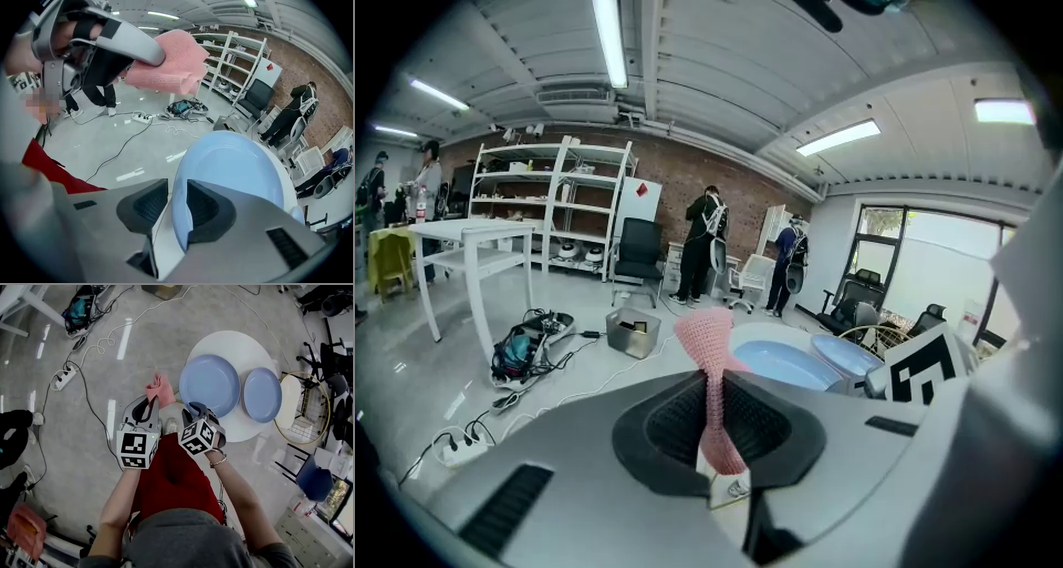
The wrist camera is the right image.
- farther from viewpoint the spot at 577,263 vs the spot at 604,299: The spot at 577,263
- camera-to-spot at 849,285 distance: 1.9 meters
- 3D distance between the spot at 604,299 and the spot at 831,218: 4.2 meters
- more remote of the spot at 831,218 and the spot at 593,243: The spot at 831,218
